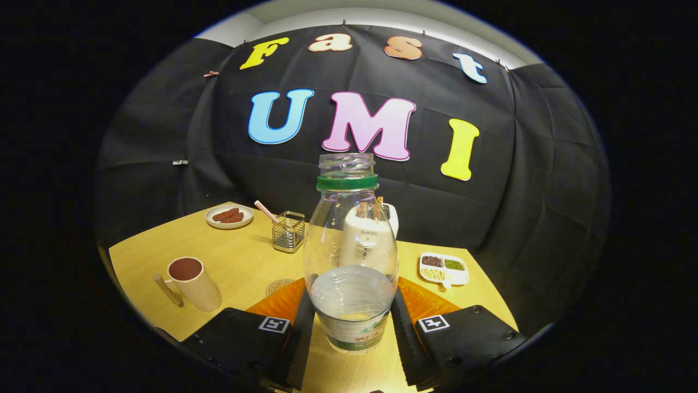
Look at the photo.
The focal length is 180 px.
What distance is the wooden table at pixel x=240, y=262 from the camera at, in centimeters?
36.3 centimeters
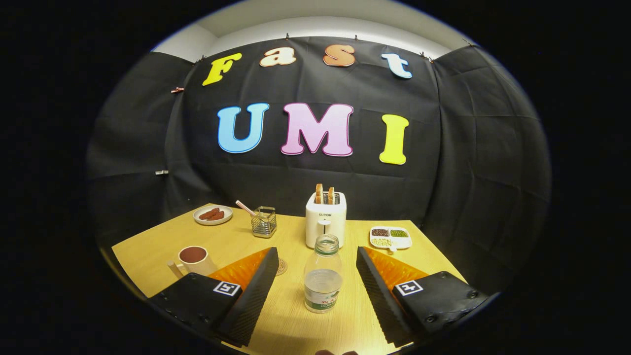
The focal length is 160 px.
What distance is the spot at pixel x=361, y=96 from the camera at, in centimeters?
72.4 centimeters
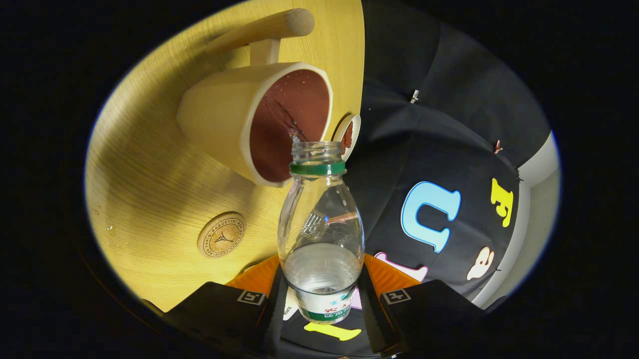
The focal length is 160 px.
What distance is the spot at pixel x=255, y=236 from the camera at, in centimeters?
27.2 centimeters
